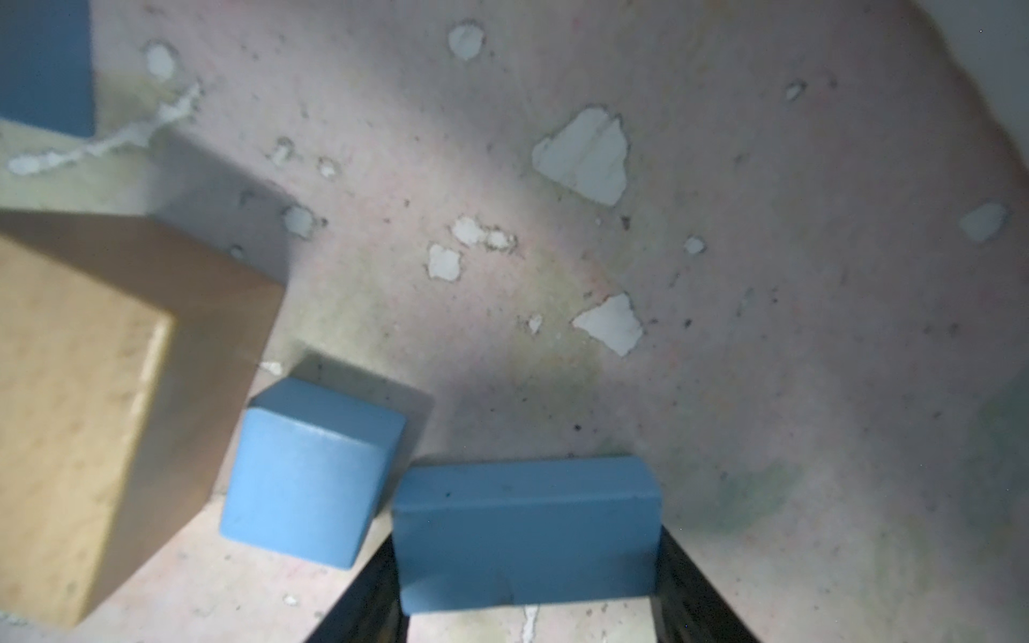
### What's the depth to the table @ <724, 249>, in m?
The camera is 0.086 m from the table @ <724, 249>.

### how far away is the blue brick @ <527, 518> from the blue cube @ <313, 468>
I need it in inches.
They're about 1.8 in apart.

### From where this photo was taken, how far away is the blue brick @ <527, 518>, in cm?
Maybe 8.0 cm.

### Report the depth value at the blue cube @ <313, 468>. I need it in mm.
Its depth is about 75 mm.

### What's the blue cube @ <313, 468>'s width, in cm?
Something like 3.0 cm.

